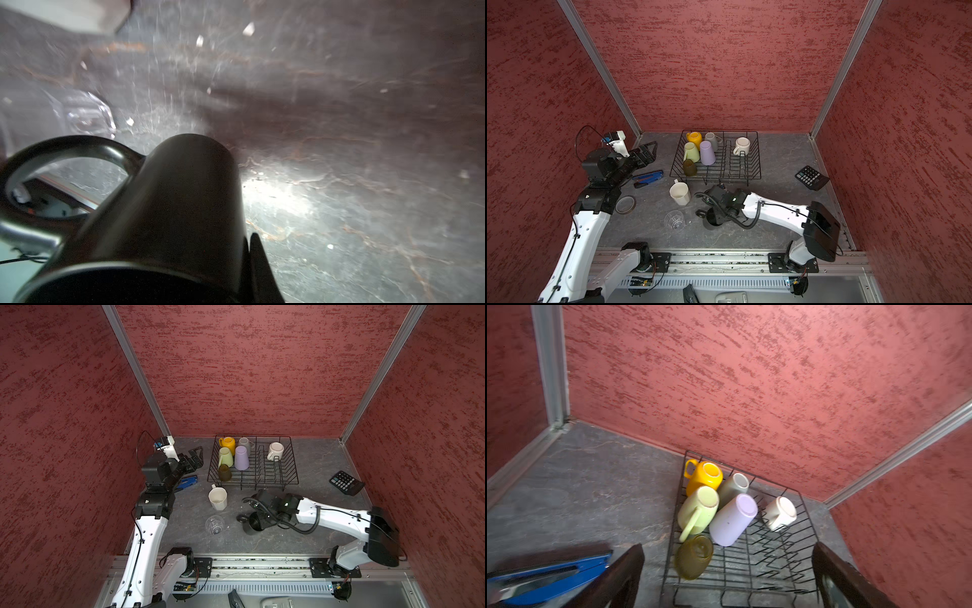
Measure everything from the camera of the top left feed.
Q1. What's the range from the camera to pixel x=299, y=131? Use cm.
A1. ~16.2 centimetres

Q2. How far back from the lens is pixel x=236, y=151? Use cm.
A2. ~17.8 centimetres

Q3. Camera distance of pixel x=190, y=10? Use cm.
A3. ~16.1 centimetres

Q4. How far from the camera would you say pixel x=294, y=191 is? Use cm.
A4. ~17.3 centimetres

